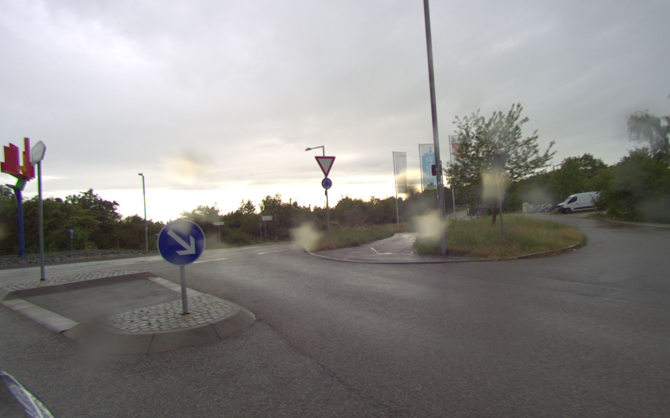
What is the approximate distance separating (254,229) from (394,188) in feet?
83.3

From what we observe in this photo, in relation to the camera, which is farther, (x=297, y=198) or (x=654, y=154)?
(x=297, y=198)

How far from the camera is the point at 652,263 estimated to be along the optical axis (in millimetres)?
8545

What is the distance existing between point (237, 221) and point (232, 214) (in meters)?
1.45

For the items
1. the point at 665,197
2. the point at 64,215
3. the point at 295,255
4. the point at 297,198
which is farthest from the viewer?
the point at 297,198

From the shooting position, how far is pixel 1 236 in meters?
45.6

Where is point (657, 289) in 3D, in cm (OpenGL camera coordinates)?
(515, -126, -612)

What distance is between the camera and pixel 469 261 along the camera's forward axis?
31.3 feet

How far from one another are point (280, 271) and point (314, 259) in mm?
2319

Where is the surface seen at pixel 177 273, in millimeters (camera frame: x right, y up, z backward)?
(-3922, -1571, -9874)

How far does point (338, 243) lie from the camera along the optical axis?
14.4 meters

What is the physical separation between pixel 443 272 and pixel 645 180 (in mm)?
32727

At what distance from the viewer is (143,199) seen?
141 ft

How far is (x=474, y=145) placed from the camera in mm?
23622

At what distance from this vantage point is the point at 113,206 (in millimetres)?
52397

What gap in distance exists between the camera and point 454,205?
32.1 metres

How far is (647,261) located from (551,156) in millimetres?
14927

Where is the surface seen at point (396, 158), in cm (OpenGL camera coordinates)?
(603, 485, -3823)

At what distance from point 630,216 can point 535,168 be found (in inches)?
641

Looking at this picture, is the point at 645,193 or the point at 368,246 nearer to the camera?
the point at 368,246

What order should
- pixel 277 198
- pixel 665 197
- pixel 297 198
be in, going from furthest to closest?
1. pixel 297 198
2. pixel 277 198
3. pixel 665 197

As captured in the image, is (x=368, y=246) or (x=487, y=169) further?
(x=487, y=169)

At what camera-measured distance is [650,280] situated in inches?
268
